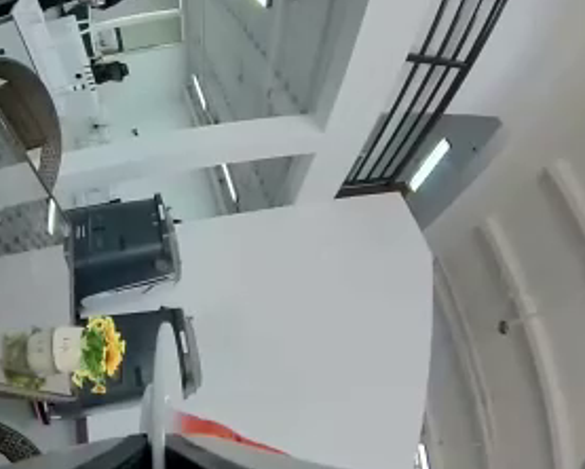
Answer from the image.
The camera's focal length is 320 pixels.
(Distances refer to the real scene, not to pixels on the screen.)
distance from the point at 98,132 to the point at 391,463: 7.4 m
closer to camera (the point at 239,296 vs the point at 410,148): The point at 239,296
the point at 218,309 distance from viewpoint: 2.6 m
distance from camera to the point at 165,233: 1.9 m
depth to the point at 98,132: 6.0 m
